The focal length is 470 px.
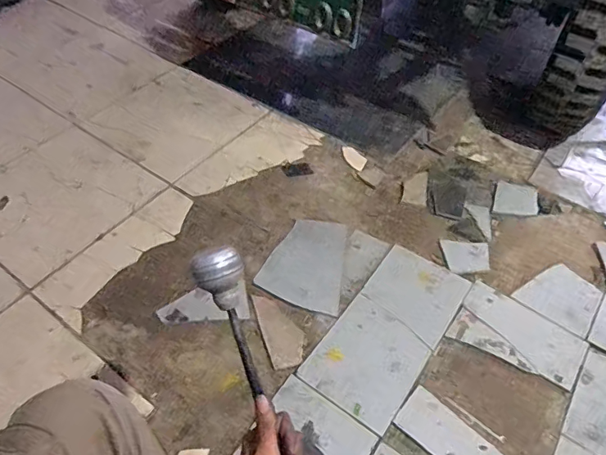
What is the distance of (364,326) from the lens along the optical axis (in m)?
0.947

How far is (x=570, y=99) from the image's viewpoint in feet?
3.596

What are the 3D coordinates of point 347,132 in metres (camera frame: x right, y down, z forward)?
(0.124, -0.266, 1.318)

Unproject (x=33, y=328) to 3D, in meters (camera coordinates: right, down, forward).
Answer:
(-0.515, 0.194, 0.906)

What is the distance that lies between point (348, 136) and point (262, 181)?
11.20 inches

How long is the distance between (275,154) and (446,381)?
0.691m

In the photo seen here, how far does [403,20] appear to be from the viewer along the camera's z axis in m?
1.483

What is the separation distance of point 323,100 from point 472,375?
2.888 feet

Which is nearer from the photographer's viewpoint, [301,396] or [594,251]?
[301,396]

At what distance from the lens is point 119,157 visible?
4.003ft

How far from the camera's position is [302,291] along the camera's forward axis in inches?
39.50

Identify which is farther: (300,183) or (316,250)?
(300,183)

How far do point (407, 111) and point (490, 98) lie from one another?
239mm

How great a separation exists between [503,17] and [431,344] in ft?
3.028

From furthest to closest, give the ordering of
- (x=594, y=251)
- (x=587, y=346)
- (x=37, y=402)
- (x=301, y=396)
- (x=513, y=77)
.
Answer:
(x=513, y=77) → (x=594, y=251) → (x=587, y=346) → (x=301, y=396) → (x=37, y=402)

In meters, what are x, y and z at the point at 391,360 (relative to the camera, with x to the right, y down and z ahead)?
(0.168, 0.254, 0.903)

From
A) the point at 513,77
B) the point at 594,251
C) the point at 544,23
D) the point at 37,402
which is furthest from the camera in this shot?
the point at 513,77

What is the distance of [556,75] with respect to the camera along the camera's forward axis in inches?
41.36

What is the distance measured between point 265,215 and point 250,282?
19.7 centimetres

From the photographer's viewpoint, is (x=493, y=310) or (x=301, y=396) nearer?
(x=301, y=396)

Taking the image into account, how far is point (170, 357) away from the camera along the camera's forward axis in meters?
0.894

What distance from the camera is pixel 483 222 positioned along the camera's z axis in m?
1.127

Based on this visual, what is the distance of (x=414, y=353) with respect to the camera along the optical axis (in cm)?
91.8
